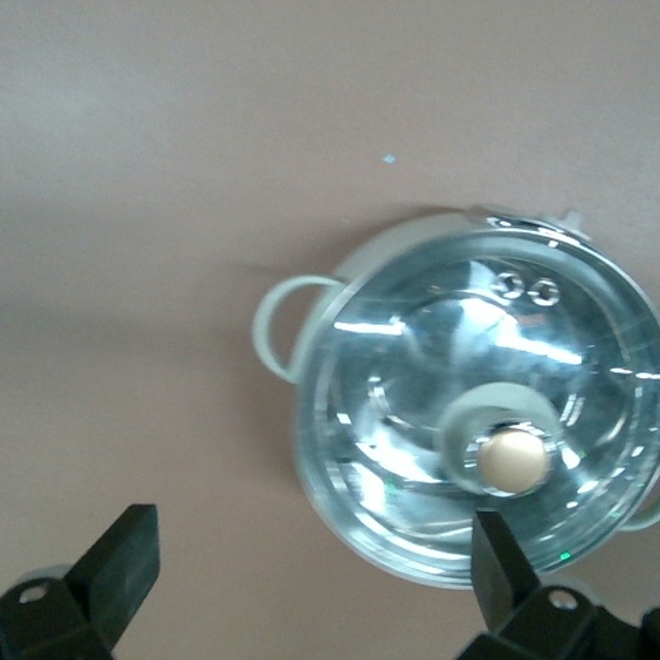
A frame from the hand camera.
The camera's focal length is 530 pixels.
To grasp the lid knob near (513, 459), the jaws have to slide right.
